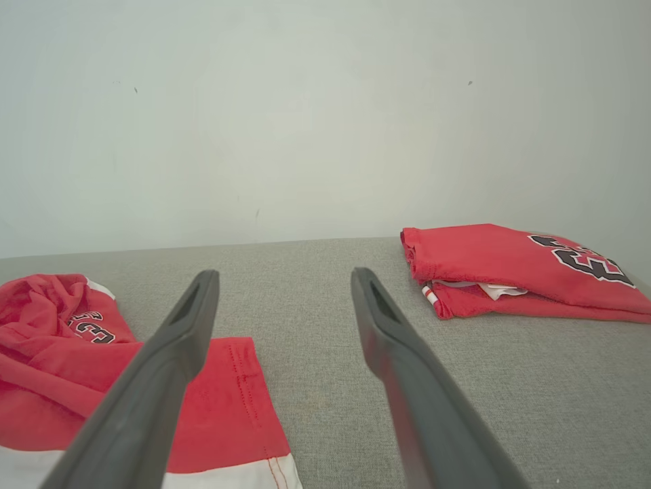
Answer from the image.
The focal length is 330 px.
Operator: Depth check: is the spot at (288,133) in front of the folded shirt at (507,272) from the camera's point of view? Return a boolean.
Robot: False
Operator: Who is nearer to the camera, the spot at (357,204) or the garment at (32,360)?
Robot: The garment at (32,360)
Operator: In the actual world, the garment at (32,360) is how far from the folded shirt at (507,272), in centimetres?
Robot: 39.9 cm
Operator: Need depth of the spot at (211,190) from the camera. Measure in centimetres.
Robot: 64.4 cm
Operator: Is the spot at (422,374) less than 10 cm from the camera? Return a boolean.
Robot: True
